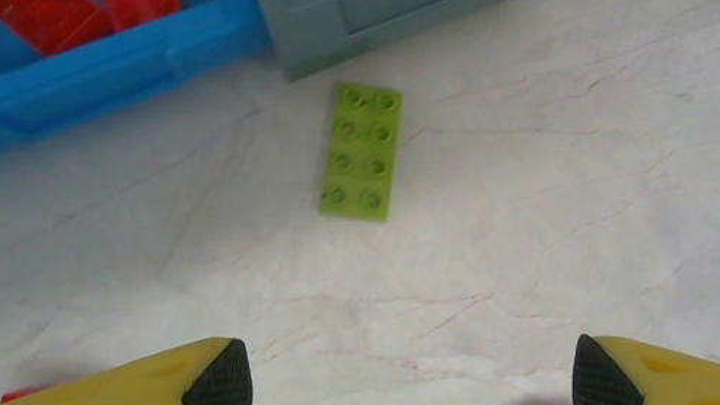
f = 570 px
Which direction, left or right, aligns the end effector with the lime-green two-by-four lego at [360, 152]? left
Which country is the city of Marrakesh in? Marrakesh is in Morocco.
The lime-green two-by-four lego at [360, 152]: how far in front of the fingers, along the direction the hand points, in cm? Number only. 17.4
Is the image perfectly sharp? No, it looks somewhat soft and slightly blurry.
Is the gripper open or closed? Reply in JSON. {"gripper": "open"}
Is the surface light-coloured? Yes, it's a pale colour.
